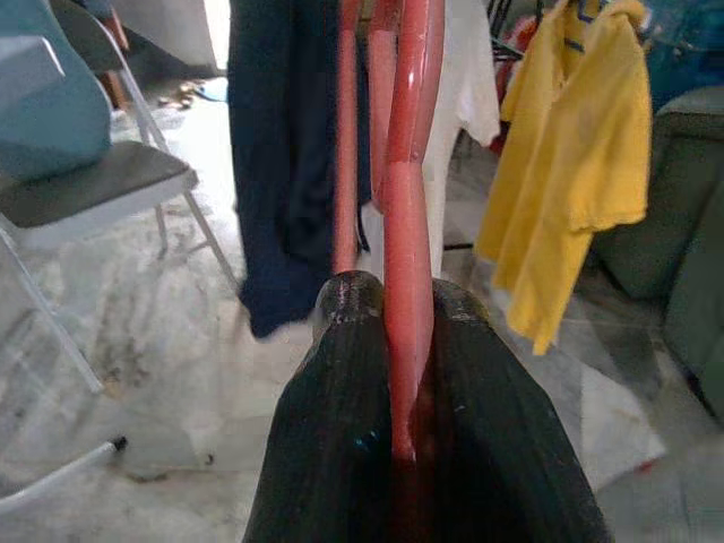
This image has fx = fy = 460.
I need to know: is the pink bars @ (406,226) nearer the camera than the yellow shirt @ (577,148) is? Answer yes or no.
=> Yes
